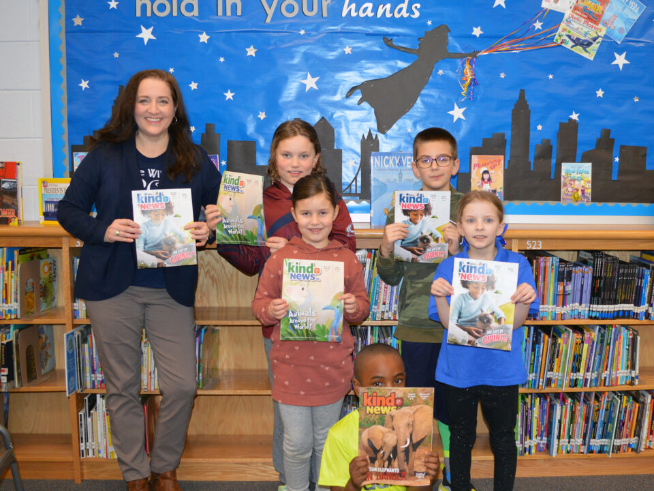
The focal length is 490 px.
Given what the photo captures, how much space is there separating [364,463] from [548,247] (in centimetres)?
160

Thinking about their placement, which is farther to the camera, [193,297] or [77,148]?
[77,148]

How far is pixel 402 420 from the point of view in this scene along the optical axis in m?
1.60

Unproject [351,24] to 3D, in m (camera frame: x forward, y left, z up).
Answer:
(2.90, -0.14, 1.30)

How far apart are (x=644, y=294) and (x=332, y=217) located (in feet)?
6.20

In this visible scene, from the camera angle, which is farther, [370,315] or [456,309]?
[370,315]

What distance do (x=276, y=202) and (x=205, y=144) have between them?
36.1 inches

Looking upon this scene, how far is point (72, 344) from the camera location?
2.56 metres

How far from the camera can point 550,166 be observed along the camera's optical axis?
118 inches

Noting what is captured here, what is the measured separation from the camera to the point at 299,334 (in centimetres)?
187

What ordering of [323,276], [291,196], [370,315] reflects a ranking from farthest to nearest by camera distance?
[370,315], [291,196], [323,276]

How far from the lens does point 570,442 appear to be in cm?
275

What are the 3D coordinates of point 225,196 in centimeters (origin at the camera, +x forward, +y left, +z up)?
(208, 43, 21)

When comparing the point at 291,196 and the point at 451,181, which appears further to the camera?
the point at 451,181

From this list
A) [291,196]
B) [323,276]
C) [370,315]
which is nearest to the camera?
[323,276]

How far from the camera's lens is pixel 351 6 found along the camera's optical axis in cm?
288

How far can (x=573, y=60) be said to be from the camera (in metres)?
2.97

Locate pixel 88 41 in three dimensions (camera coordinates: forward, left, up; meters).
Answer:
(2.87, 1.39, 1.19)

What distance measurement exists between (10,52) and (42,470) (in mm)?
2404

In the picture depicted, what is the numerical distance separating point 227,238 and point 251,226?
11 cm

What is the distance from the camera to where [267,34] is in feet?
9.48

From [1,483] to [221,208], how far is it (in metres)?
1.93

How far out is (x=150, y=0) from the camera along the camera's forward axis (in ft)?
9.38
